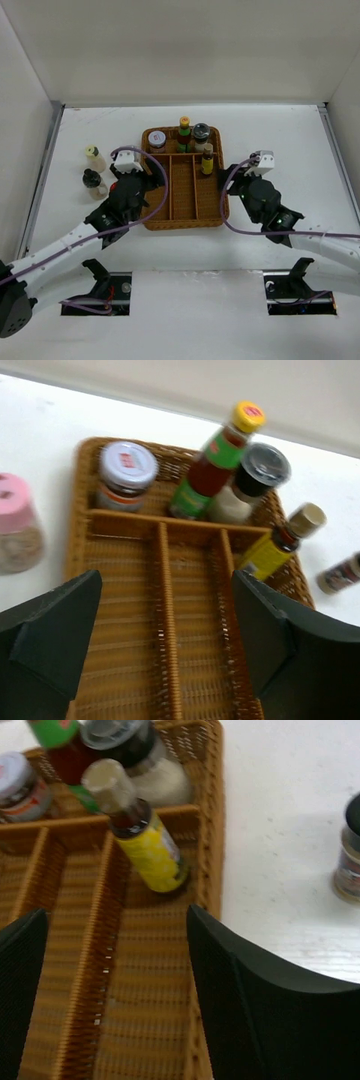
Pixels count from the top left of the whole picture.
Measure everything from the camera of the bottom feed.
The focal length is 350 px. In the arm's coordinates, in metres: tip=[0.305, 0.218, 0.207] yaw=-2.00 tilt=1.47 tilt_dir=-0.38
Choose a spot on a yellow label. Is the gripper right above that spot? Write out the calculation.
Yellow label: pixel (140, 834)
Spot straight below the gripper: (209, 1003)
Error right in the image ~ -0.014 m
Error up in the image ~ 0.100 m
Image right, in the arm's axes = (cos(yaw), sin(yaw)) = (cos(-2.00), sin(-2.00)) = (-0.416, -0.909)
Image up, in the arm's axes = (-sin(yaw), cos(yaw)) = (0.909, -0.416)
Move = error right * image right + error up * image up = -0.014 * (-0.416, -0.909) + 0.100 * (0.909, -0.416) = (0.097, -0.029) m
Goal = tip + move = (0.305, 0.218) + (0.097, -0.029) = (0.402, 0.189) m
Length of the move = sqrt(0.097**2 + (-0.029)**2) = 0.101 m
Lined up (within 0.02 m)? 0.101 >= 0.02, so no
